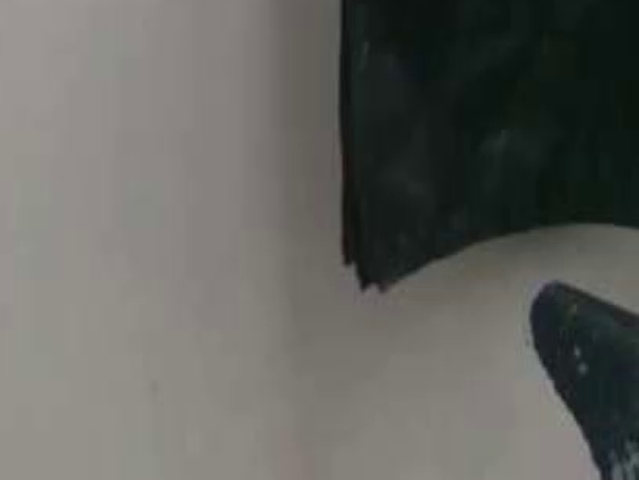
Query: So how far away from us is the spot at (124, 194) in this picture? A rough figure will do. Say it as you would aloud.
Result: seventeen inches
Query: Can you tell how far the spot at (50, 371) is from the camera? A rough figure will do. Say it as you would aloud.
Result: eighteen inches
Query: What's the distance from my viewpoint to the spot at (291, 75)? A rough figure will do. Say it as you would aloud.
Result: eighteen inches
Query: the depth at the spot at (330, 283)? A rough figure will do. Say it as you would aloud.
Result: nineteen inches
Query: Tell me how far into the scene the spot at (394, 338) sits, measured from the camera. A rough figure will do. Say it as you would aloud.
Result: twenty inches
